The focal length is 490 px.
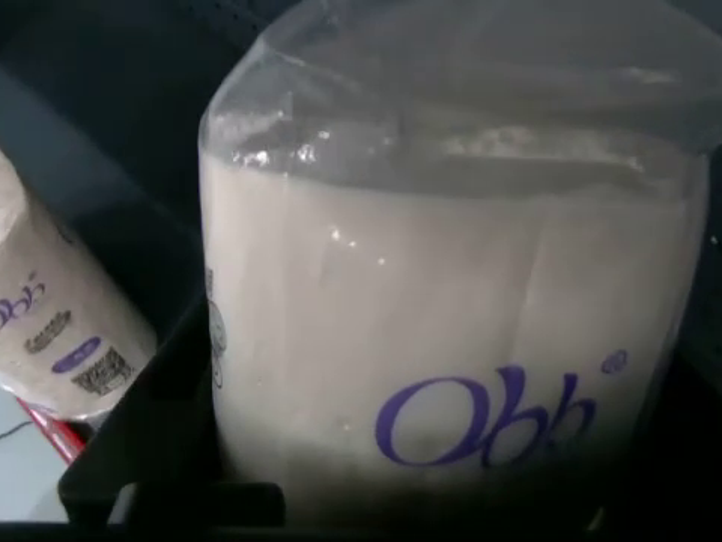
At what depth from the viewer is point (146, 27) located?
1.678 ft

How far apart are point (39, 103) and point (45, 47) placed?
89 millimetres

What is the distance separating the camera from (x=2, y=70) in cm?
48.2

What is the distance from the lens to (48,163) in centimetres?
41.8

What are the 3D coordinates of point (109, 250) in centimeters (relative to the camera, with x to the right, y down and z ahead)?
(-19.2, -1.5, 37.4)

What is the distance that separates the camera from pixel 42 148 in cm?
42.7

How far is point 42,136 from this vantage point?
43.4cm

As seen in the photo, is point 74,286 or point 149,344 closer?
point 74,286

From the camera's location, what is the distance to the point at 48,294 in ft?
0.673

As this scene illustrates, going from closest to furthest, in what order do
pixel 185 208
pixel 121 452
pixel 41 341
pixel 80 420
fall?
1. pixel 121 452
2. pixel 41 341
3. pixel 80 420
4. pixel 185 208

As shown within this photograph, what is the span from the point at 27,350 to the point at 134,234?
7.19 inches

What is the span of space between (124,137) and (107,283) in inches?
8.95

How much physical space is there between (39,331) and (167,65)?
35.7 cm

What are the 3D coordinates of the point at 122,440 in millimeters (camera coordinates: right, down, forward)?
(-37, 26, 75)

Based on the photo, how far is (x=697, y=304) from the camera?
306mm

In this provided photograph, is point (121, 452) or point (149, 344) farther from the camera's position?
point (149, 344)

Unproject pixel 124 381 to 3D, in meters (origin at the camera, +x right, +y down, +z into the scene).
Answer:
(-0.137, 0.064, 0.283)

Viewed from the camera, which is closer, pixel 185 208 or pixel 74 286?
pixel 74 286

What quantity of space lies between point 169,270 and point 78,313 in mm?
135

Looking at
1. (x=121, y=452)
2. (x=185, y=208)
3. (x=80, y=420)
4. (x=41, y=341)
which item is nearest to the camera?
(x=121, y=452)

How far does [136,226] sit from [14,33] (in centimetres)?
31.3

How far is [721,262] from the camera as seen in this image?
0.284 metres

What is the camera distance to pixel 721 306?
0.973 ft
